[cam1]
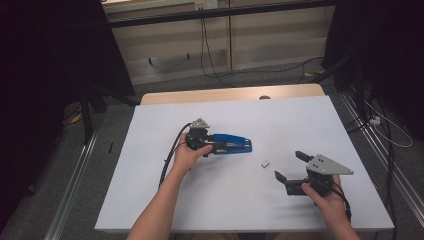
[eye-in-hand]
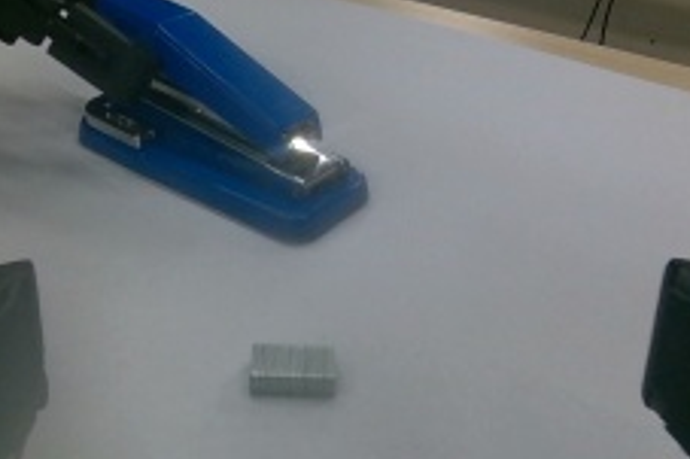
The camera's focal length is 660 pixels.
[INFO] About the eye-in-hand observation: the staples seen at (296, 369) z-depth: 19 cm
